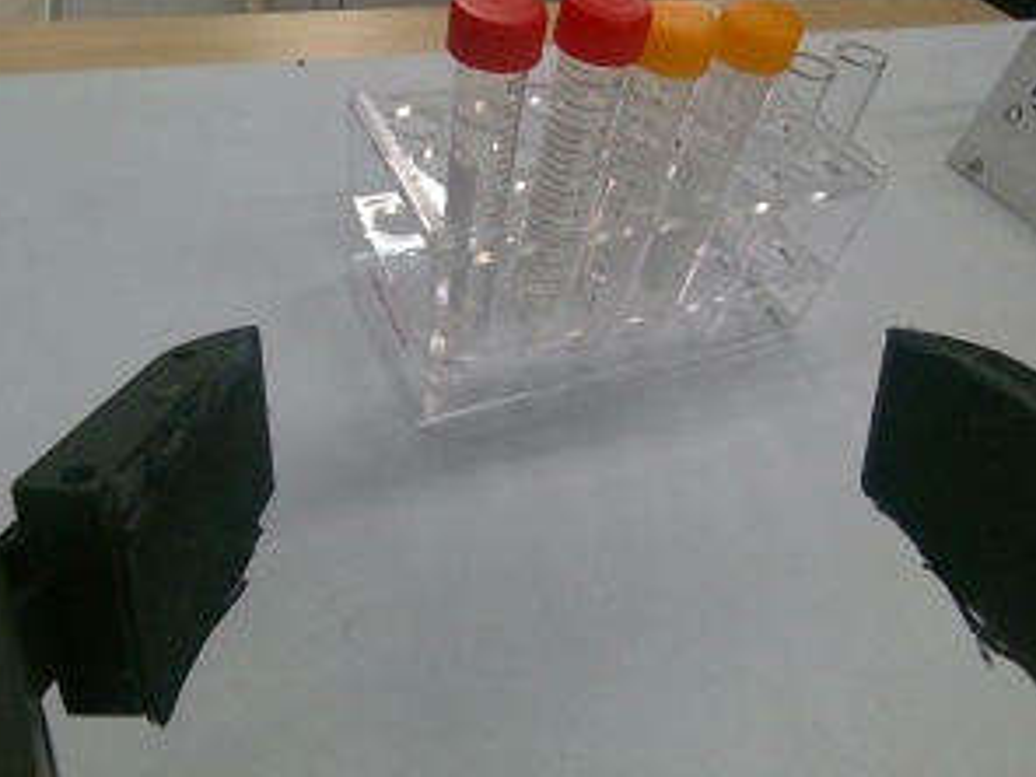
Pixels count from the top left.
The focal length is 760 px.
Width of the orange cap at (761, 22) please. 1.8 centimeters.
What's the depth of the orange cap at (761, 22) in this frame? 18.7 centimeters.
